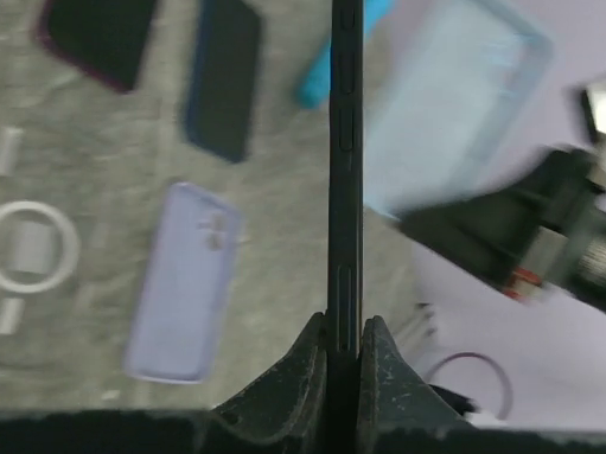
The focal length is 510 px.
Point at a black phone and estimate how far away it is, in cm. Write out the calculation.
Pixel: (97, 14)
Edges: (44, 9), (148, 35)
Size in pixels = sqrt((148 - 44)^2 + (35 - 9)^2) = 107 px
Physical size ≈ 7.0 cm
Distance from the camera = focal length * physical size / size in pixels = 510 * 7.0 / 107 = 33.4 cm
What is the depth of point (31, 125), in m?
0.30
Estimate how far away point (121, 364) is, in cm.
35.9
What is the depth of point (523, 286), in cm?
31.4
